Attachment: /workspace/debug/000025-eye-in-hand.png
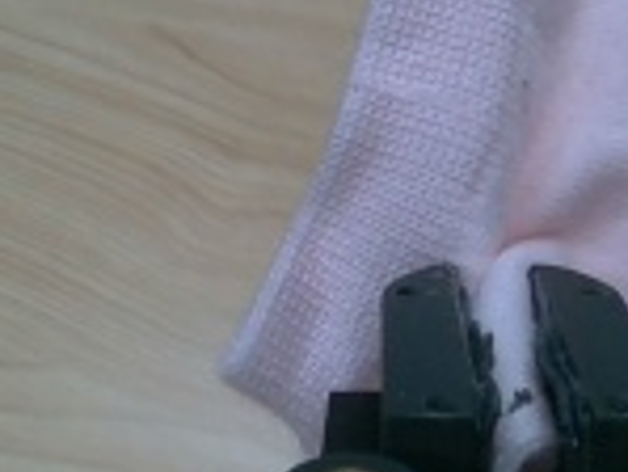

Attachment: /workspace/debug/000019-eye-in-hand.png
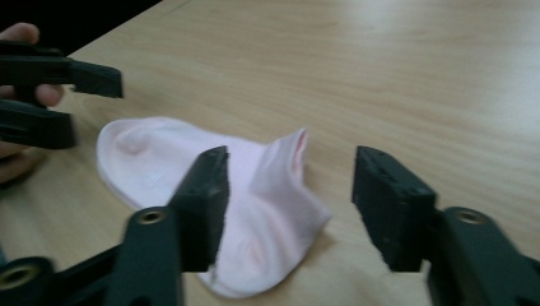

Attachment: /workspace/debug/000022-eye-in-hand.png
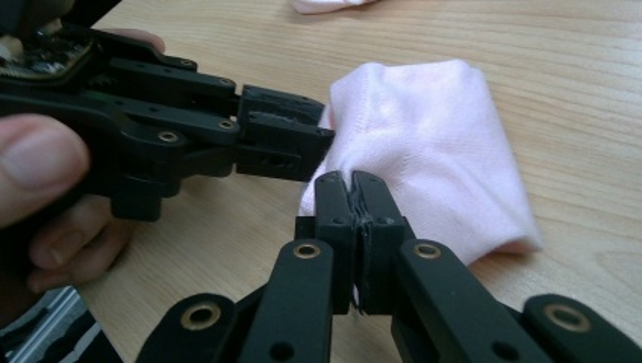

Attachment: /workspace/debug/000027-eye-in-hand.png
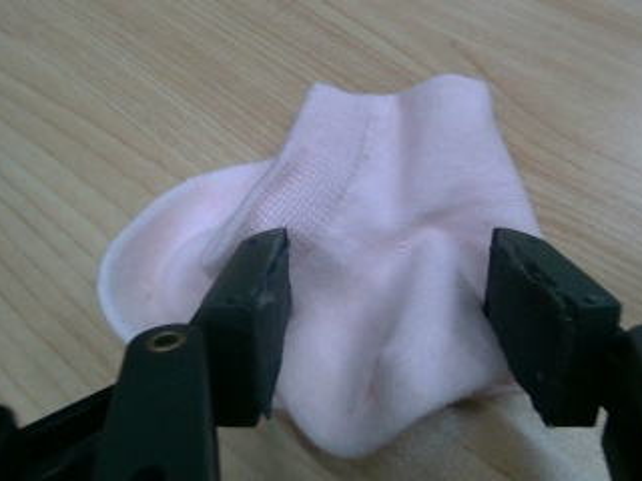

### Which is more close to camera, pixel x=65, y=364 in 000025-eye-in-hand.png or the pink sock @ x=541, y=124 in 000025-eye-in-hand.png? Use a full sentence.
Comparing pixel x=65, y=364 in 000025-eye-in-hand.png with the pink sock @ x=541, y=124 in 000025-eye-in-hand.png, the nearer to the camera is the pink sock @ x=541, y=124 in 000025-eye-in-hand.png.

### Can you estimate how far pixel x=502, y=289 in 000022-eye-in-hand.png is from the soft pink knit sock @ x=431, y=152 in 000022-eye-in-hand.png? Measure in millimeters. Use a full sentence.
The distance separating the soft pink knit sock @ x=431, y=152 in 000022-eye-in-hand.png and pixel x=502, y=289 in 000022-eye-in-hand.png is roughly 52 mm.

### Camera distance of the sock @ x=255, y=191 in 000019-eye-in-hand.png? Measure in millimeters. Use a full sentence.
Relative to the camera, the sock @ x=255, y=191 in 000019-eye-in-hand.png sits at a depth of 170 mm.

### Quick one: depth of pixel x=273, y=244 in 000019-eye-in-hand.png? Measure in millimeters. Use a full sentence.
Seen from the camera, pixel x=273, y=244 in 000019-eye-in-hand.png lies at a depth of 148 mm.

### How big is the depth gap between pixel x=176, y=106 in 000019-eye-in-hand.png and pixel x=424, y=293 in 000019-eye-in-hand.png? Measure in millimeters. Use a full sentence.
The difference in camera distance, pixel x=176, y=106 in 000019-eye-in-hand.png minus pixel x=424, y=293 in 000019-eye-in-hand.png, is 147 mm.

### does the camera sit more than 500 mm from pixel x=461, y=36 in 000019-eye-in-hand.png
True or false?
false

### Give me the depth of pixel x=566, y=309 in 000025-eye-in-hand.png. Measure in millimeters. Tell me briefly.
Pixel x=566, y=309 in 000025-eye-in-hand.png sits 84 mm from the camera.

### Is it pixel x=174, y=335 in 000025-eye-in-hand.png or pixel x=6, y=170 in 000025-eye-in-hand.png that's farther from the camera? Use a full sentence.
Of pixel x=174, y=335 in 000025-eye-in-hand.png and pixel x=6, y=170 in 000025-eye-in-hand.png, the one sitting further away is pixel x=6, y=170 in 000025-eye-in-hand.png.

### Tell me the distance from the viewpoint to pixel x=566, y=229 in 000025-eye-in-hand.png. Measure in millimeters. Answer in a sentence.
The distance from the camera to pixel x=566, y=229 in 000025-eye-in-hand.png comes out to 95 mm.

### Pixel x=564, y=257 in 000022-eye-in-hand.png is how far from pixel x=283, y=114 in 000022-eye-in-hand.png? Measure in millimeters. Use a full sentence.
A string stretched from pixel x=283, y=114 in 000022-eye-in-hand.png to pixel x=564, y=257 in 000022-eye-in-hand.png would measure 115 mm.

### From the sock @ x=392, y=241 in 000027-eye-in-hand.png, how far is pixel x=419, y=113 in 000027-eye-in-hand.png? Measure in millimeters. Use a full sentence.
The direct distance between the sock @ x=392, y=241 in 000027-eye-in-hand.png and pixel x=419, y=113 in 000027-eye-in-hand.png works out to 32 mm.

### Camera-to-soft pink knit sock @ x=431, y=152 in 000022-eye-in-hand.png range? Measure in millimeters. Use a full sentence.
The z-distance from the camera to the soft pink knit sock @ x=431, y=152 in 000022-eye-in-hand.png is 96 mm.

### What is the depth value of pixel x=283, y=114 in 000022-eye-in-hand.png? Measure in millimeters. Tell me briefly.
The camera depth at pixel x=283, y=114 in 000022-eye-in-hand.png is 144 mm.

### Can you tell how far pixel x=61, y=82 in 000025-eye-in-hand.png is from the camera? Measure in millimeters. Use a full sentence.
Pixel x=61, y=82 in 000025-eye-in-hand.png has a depth from the camera of 255 mm.

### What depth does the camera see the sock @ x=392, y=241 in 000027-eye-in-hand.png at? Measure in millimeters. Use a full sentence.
The z-distance from the camera to the sock @ x=392, y=241 in 000027-eye-in-hand.png is 93 mm.

